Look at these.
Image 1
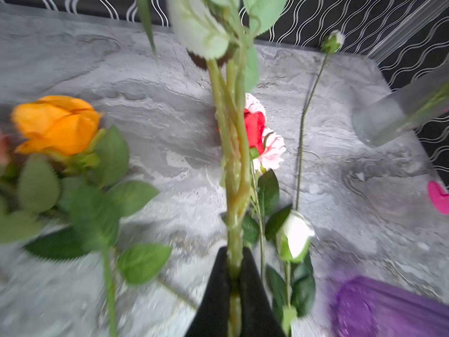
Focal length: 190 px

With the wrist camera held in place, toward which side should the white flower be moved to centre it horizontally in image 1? Left
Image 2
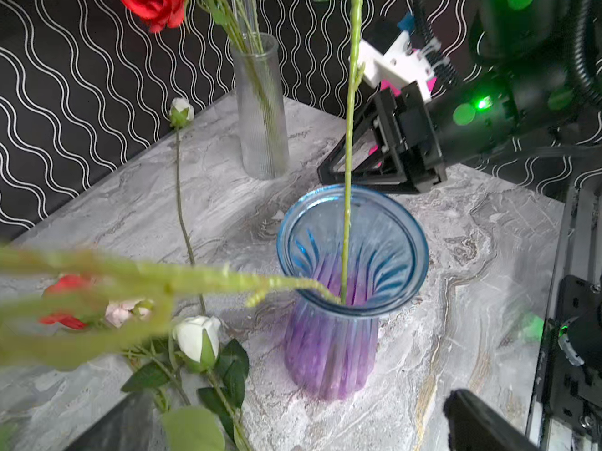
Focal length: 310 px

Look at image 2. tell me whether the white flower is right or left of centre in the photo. Left
